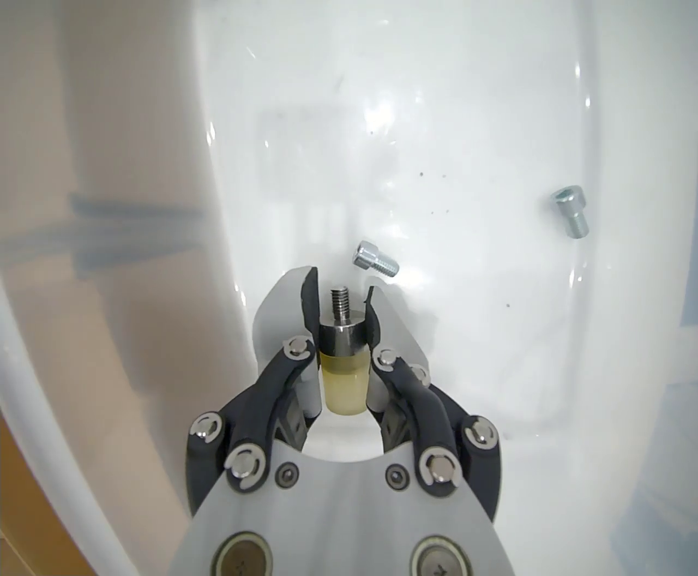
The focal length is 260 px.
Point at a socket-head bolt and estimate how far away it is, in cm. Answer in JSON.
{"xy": [375, 259], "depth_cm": 12.8}
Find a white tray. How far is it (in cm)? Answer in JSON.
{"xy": [491, 110], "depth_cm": 10.8}
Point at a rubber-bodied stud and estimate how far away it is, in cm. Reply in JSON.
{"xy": [340, 355], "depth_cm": 11.6}
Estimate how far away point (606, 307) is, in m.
0.121
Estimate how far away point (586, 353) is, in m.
0.128
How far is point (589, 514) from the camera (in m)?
0.144
